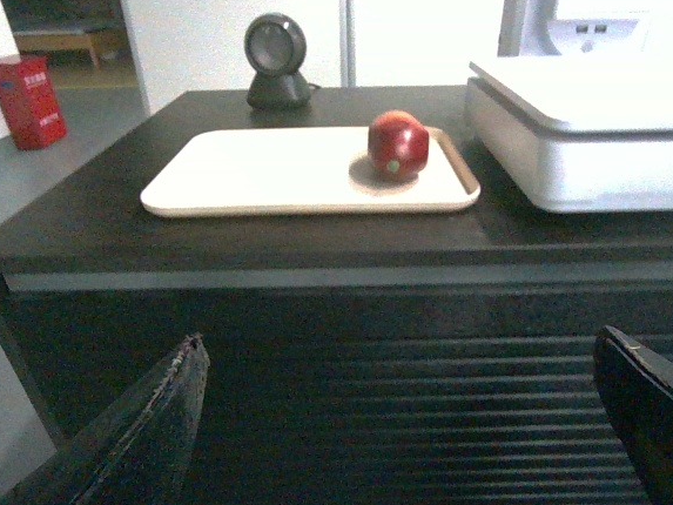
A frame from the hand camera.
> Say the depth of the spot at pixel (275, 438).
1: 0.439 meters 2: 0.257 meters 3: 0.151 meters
1
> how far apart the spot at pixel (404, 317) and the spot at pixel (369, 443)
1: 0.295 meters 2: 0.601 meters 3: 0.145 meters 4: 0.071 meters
3
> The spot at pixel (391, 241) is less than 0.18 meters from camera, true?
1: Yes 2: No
2
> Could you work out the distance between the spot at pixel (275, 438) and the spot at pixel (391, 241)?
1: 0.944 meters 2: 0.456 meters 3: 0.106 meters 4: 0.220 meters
4
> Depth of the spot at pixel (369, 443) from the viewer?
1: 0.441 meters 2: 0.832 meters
1
